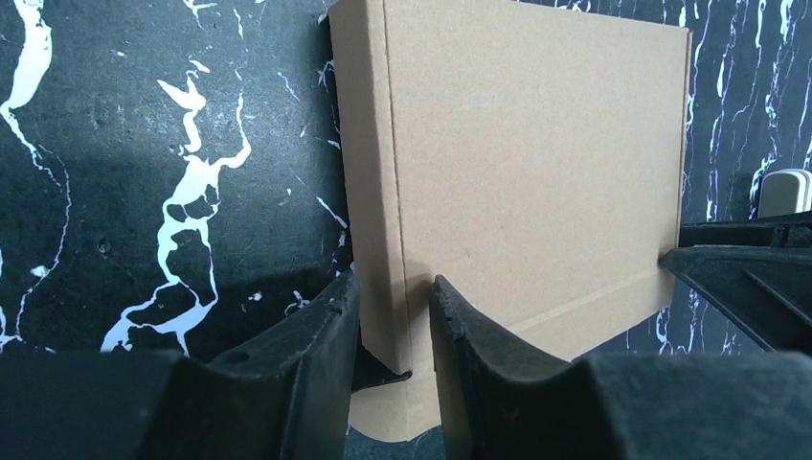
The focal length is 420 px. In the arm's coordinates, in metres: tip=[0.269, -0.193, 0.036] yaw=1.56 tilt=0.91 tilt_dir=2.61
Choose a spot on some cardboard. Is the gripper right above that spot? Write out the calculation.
Cardboard: at (511, 101)
Where the gripper would land: (392, 283)
Gap right in the picture ≈ 0.047 m
Gap up in the picture ≈ 0.068 m
Picture right, in the arm's axes = (cos(yaw), sin(yaw)) = (cos(1.56), sin(1.56)) = (0.011, 1.000)
Picture up, in the arm's axes = (-sin(yaw), cos(yaw)) = (-1.000, 0.011)
Move = gap right · picture right + gap up · picture up = 0.047 · (0.011, 1.000) + 0.068 · (-1.000, 0.011) = (-0.067, 0.048) m
New position = tip + move = (0.269, -0.193) + (-0.067, 0.048) = (0.202, -0.145) m
Length of the move = √((-0.067)² + 0.048²) = 0.082 m
Lined up (within 0.02 m)? 0.082 ≥ 0.02, so no
